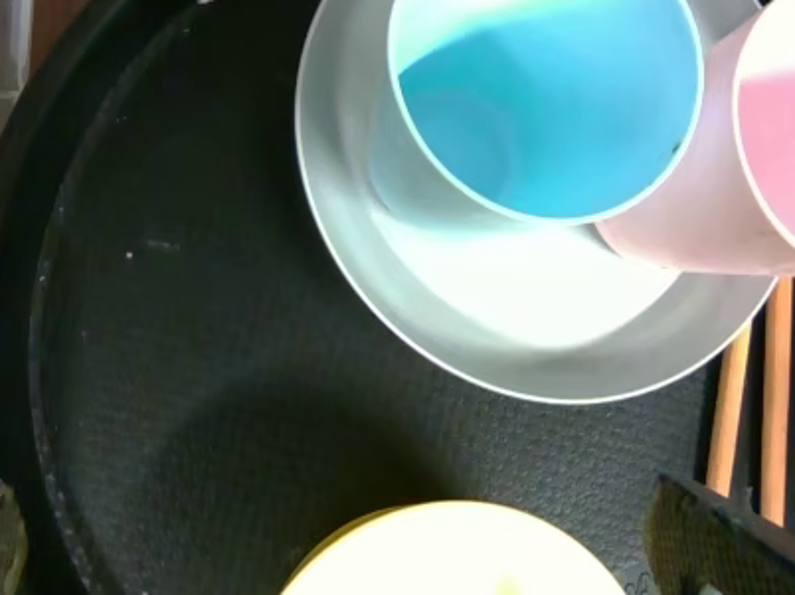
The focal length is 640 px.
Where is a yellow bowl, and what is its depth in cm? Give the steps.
Position in the image: (441, 570)
Endpoints: (297, 570), (606, 570)
Span in pixels = 606 − 297 = 309 px
Physical span ≈ 8.7 cm
Depth = focal length × physical span ÷ span in pixels = 640 × 8.7 ÷ 309 = 18.0 cm
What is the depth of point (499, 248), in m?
0.233
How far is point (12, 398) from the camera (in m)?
0.196
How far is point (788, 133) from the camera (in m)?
0.185
